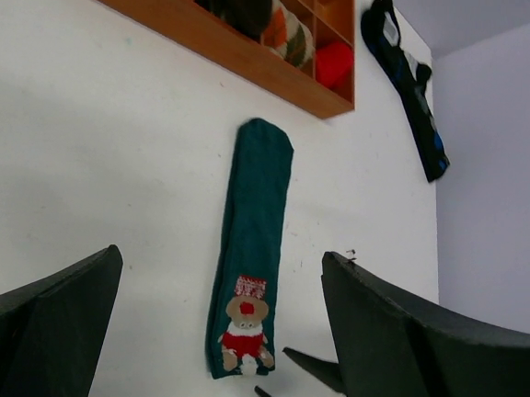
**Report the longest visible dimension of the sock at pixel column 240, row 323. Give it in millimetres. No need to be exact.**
255 mm

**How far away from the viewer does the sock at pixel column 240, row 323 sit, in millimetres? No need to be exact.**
349 mm

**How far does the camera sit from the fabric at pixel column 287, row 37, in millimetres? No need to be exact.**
370 mm

